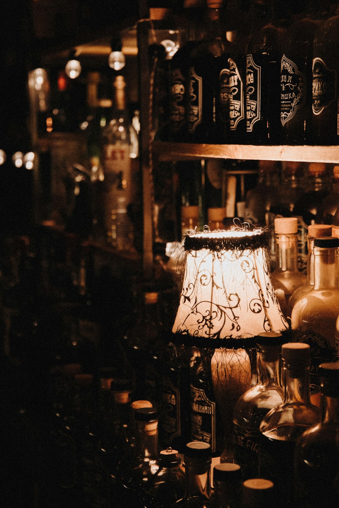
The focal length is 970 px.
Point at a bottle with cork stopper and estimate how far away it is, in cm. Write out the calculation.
Location: (286, 260)
Edge pixels: (286, 316), (288, 217)
Apparent size = sqrt((288 - 286)^2 + (316 - 217)^2) = 99 px
Physical size: about 13.1 cm
Distance = focal length * physical size / apparent size = 970 * 13.1 / 99 = 128.4 cm
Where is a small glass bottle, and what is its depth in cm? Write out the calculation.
Location: (257, 404)
Edge pixels: (242, 478), (274, 333)
Apparent size = sqrt((274 - 242)^2 + (478 - 333)^2) = 148 px
Physical size: about 16.6 cm
Distance = focal length * physical size / apparent size = 970 * 16.6 / 148 = 108.8 cm
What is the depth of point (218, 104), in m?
1.377
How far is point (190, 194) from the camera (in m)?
1.698
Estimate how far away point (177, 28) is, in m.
1.590
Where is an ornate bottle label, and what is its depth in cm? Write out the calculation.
Location: (252, 92)
Edge pixels: (251, 55), (251, 131)
Apparent size = 131 - 55 = 76 px
Physical size: about 9.8 cm
Distance = focal length * physical size / apparent size = 970 * 9.8 / 76 = 125.1 cm
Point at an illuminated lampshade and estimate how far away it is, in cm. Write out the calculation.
Location: (228, 287)
Edge pixels: (227, 231), (228, 347)
Apparent size = sqrt((228 - 227)^2 + (347 - 231)^2) = 116 px
Physical size: about 14.0 cm
Distance = focal length * physical size / apparent size = 970 * 14.0 / 116 = 117.1 cm
